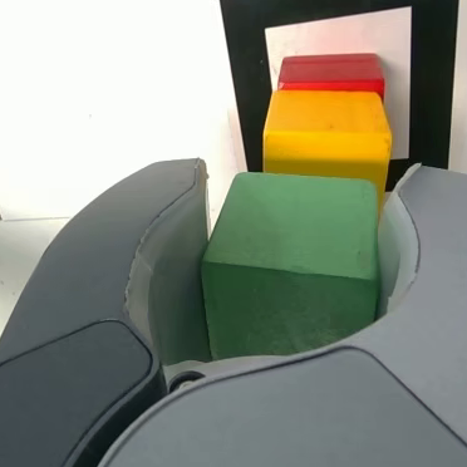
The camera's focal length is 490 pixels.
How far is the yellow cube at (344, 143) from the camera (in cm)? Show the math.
Real span ~ 3.9 cm
Edge pixels: (264, 130), (389, 151)
Span in the image = sqrt((389 - 264)**2 + (151 - 130)**2) = 127 px
Distance from the camera = focal length * real span / span in the image = 490 * 3.9 / 127 = 15.0 cm
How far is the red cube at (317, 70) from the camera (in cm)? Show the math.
Real span ~ 4.1 cm
Edge pixels: (282, 68), (382, 76)
Span in the image = sqrt((382 - 282)**2 + (76 - 68)**2) = 100 px
Distance from the camera = focal length * real span / span in the image = 490 * 4.1 / 100 = 20.1 cm
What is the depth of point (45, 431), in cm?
6.1
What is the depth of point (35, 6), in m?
0.231
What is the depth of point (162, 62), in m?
0.234
